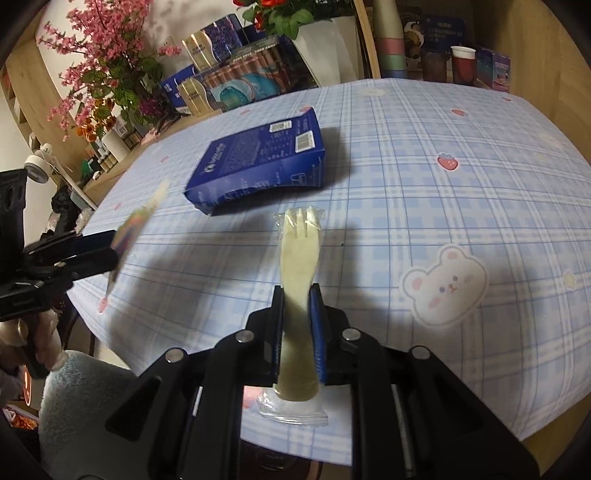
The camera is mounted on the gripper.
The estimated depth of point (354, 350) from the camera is 7.2cm.
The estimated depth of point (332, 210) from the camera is 20.0cm.
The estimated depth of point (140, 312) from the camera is 19.4cm.
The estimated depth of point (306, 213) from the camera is 15.0cm.
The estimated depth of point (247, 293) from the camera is 17.3cm.
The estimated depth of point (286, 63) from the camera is 50.5cm.
